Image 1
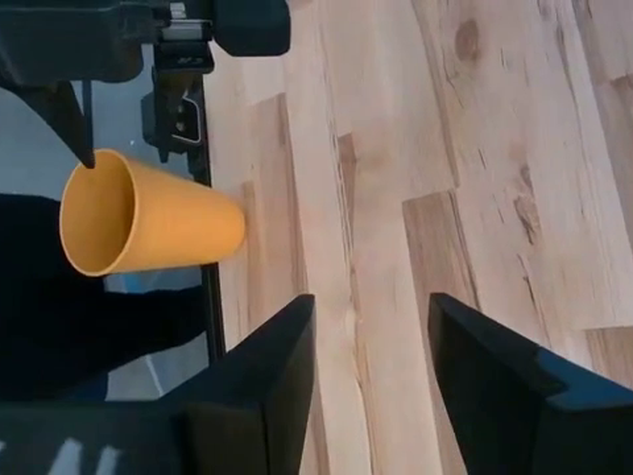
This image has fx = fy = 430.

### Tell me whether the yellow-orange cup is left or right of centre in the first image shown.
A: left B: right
A

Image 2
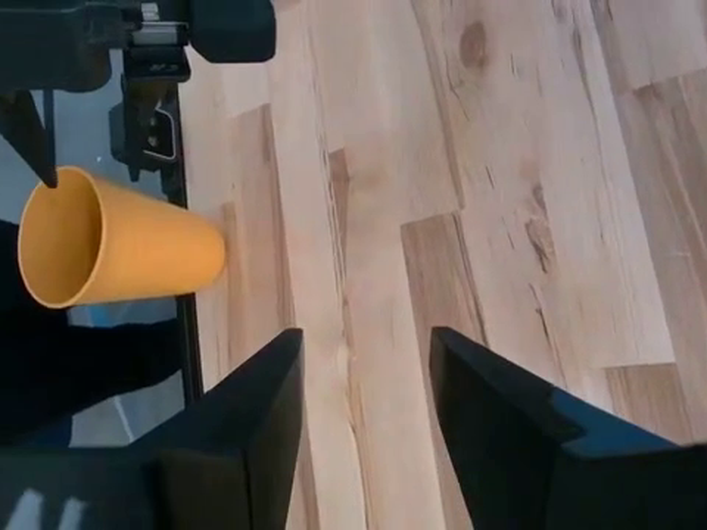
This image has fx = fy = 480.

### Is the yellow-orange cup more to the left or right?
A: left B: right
A

